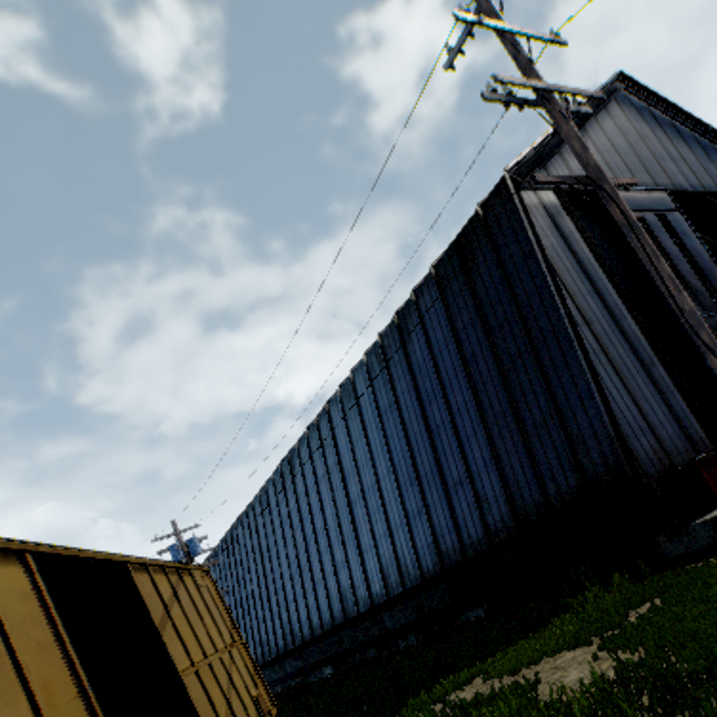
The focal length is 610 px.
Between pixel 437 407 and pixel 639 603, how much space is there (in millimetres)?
11330

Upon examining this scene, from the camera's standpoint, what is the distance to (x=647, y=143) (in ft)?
82.9

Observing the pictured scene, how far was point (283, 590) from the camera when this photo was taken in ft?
110

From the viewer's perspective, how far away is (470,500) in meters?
19.1

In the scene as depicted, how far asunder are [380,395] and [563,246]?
953cm

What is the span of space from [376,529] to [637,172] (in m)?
17.3

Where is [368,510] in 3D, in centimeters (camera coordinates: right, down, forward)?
(51, 646, 2518)

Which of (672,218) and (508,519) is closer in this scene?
(508,519)

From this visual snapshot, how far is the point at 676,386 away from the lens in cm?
1707

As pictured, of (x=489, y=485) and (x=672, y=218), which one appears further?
(x=672, y=218)

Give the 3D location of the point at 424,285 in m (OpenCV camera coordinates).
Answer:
(2.44, -2.51, 22.11)

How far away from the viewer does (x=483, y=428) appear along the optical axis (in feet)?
61.0

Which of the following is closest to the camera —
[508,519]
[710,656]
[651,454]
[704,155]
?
[710,656]

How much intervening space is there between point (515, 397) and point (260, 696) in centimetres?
1062

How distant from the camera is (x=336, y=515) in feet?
91.0

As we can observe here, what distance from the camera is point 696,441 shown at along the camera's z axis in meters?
16.1

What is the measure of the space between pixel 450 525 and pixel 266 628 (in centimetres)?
2131

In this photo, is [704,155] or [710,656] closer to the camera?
[710,656]

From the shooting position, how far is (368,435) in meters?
25.4

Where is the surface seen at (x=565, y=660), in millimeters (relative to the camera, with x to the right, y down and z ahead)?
(3345, 4878, 9085)

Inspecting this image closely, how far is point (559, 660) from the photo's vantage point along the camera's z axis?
30.4 feet

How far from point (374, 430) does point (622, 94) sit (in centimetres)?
1789

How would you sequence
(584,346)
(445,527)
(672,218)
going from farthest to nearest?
(672,218), (445,527), (584,346)
